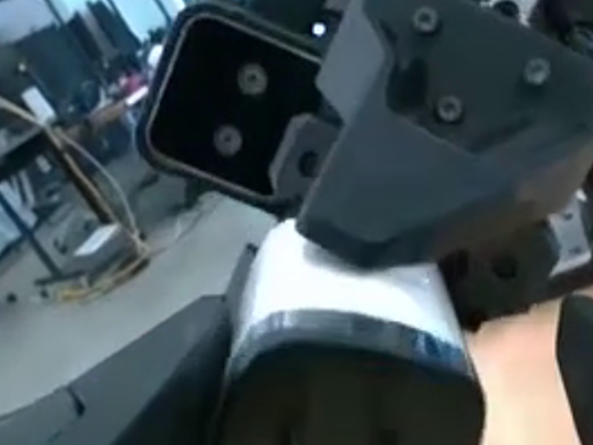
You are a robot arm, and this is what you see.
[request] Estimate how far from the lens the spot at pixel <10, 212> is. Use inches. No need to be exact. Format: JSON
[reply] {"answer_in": 169}
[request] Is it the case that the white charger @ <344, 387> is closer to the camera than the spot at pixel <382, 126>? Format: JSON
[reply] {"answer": true}
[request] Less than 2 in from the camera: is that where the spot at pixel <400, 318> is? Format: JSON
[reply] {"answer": false}
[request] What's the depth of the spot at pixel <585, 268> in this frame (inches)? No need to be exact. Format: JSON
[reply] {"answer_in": 20}
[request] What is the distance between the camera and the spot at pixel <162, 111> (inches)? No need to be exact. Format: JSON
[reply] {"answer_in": 8}
